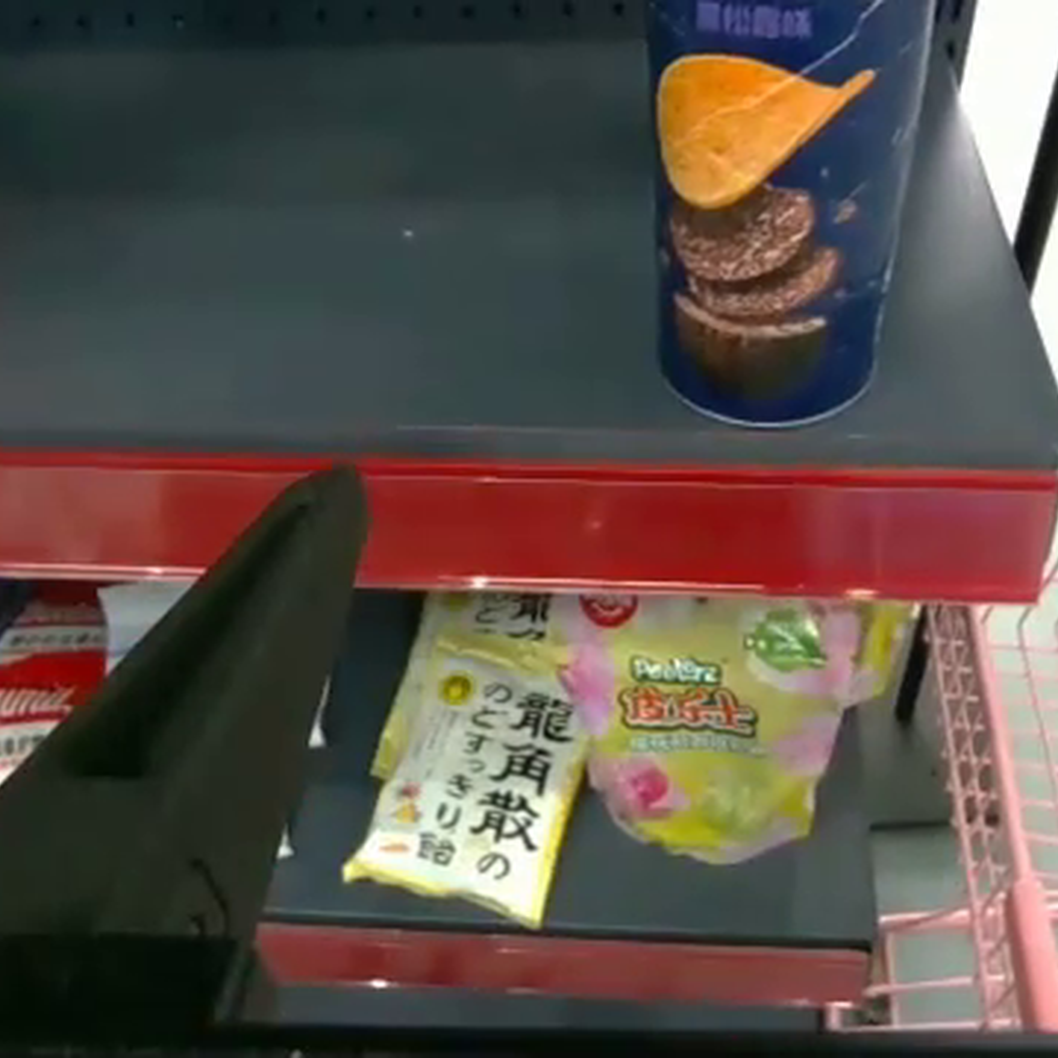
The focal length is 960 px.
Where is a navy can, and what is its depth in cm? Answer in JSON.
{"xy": [789, 74], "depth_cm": 19.8}
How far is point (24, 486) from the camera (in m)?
0.283
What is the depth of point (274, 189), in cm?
38.5
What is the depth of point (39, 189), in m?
0.391
